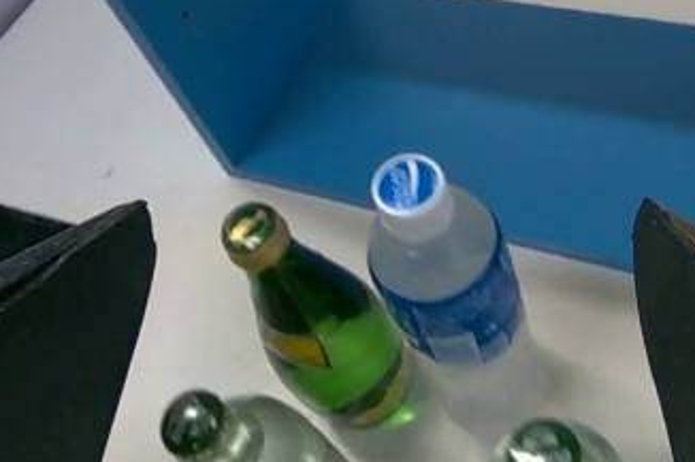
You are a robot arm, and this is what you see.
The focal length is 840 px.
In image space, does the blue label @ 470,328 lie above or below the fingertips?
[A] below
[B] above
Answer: [A]
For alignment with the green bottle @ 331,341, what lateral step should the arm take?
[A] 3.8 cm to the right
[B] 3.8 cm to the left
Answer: [B]
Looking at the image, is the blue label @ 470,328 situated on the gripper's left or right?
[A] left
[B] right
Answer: [B]
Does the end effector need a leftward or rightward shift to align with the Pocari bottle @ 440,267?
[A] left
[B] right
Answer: [B]
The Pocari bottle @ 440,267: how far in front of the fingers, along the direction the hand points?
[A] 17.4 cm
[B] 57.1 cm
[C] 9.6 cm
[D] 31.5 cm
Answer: [C]
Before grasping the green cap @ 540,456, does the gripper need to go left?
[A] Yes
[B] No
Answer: [B]
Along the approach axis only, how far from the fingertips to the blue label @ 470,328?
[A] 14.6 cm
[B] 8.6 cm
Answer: [B]
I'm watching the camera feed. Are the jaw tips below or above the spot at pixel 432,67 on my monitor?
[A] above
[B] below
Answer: [B]
